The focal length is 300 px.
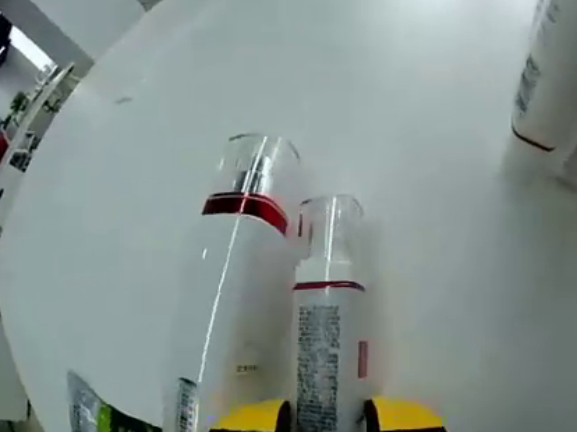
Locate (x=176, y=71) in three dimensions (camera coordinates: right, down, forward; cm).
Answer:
(-14.5, -18.8, 32.6)

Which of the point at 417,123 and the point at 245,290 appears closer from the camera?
the point at 245,290

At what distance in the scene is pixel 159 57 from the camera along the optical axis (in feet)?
1.276

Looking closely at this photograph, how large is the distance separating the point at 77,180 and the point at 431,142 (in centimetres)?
40.9

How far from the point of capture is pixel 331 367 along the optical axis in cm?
9.3

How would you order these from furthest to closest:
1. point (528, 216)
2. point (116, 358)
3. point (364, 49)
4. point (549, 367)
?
point (364, 49), point (116, 358), point (528, 216), point (549, 367)

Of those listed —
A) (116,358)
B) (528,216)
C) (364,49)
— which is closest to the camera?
(528,216)

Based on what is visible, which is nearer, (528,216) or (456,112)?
(528,216)

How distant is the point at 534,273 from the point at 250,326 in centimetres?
13.5

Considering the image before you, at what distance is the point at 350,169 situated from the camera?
164 millimetres

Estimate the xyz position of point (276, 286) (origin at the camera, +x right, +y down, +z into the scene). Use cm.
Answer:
(-0.5, 3.0, 12.3)

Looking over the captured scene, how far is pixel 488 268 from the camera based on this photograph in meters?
0.114

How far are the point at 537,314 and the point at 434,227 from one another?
68 millimetres

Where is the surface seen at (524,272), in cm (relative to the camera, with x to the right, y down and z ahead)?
(11.2, 2.2, 10.5)

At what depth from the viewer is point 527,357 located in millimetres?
88

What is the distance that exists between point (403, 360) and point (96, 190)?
333 millimetres

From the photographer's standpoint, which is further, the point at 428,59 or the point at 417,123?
the point at 428,59

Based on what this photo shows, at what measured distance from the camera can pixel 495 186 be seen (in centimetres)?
12.8

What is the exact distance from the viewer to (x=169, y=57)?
0.367 m

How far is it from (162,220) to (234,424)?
167 millimetres

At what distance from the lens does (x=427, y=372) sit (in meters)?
0.105

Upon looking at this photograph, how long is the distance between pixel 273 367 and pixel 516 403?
0.114m

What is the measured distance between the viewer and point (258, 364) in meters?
0.109
